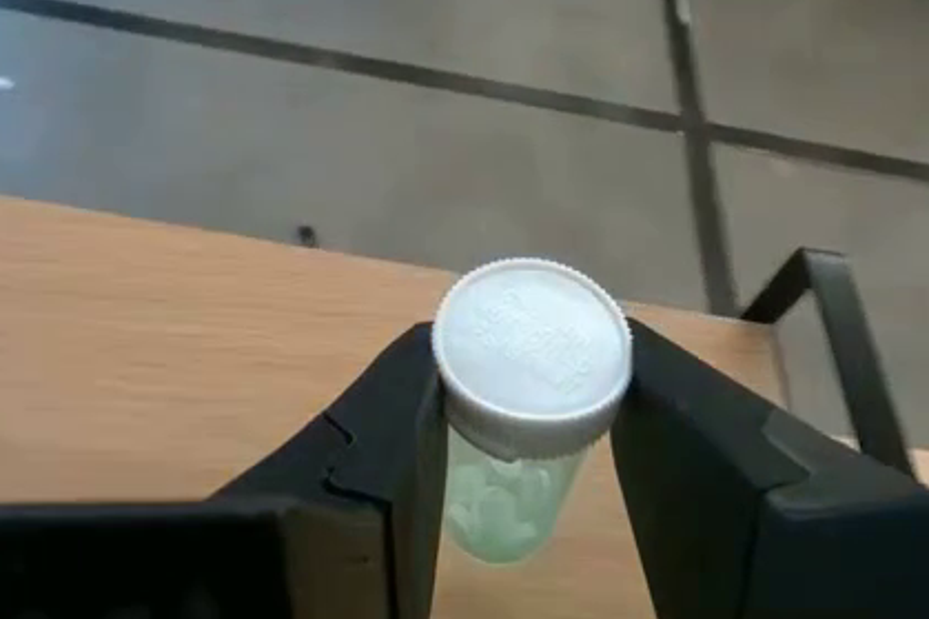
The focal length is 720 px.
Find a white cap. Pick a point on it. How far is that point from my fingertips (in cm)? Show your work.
Where the fingertips would meet: pixel (535, 349), depth ≈ 10.9 cm
White cap: pixel (531, 338), depth ≈ 9.3 cm
Forward = object depth − fingertip depth = 9.3 − 10.9 = -1.6 cm
Right of the fingertips ≈ -0.2 cm
Down from the fingertips ≈ -0.4 cm
Total distance = √(forward² + right² + down²) = √((-1.6)² + (-0.2)² + (-0.4)²) = 1.7 cm
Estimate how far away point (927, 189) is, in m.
1.90
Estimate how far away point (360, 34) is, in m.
1.89
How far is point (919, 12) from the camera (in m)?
2.53
